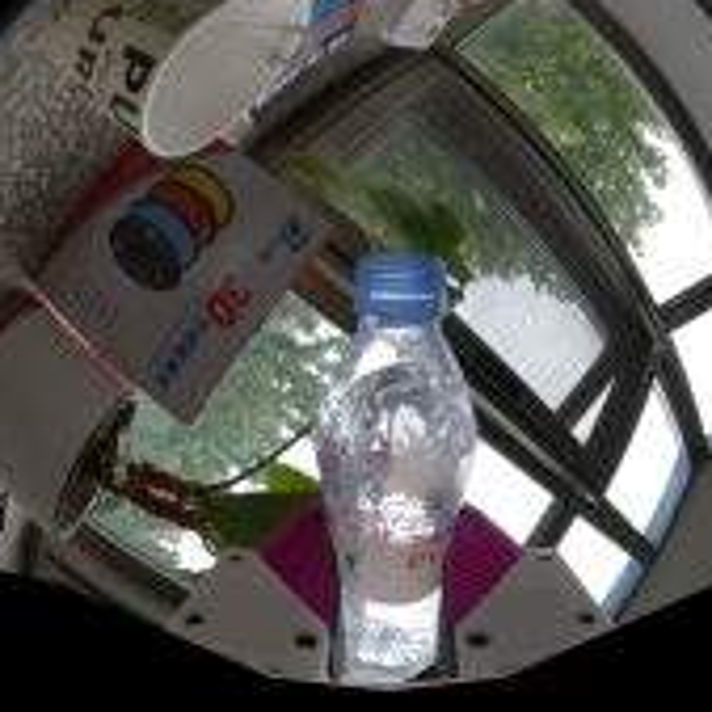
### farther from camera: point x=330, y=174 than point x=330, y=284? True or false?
False.

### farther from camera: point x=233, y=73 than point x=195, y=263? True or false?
False.

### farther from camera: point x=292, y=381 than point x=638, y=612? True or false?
False.

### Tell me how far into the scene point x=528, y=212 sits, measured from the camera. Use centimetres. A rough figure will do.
75 cm.

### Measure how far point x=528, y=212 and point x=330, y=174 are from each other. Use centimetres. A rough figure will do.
68 cm.

